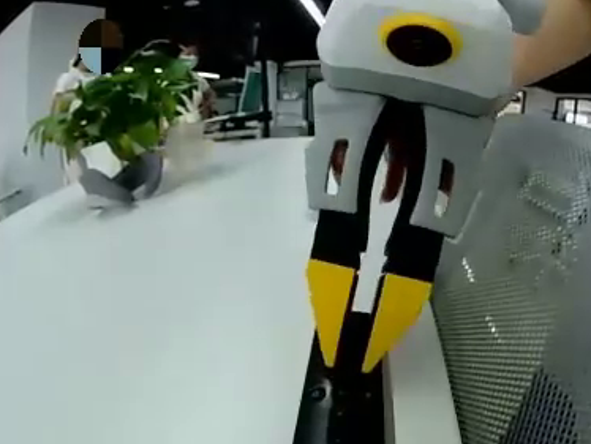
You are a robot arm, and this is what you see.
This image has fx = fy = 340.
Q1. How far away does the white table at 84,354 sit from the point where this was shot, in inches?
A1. Its depth is about 7.4 inches.

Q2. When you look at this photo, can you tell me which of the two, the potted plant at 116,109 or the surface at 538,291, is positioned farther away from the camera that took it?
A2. The more distant is the potted plant at 116,109.

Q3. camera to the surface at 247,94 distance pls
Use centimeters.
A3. Roughly 168.0 centimeters.

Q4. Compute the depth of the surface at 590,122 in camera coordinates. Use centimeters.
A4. 381.1 centimeters or so.

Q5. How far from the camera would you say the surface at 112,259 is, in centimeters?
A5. The camera is 34.0 centimeters from the surface at 112,259.

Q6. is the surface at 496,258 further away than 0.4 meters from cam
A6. No

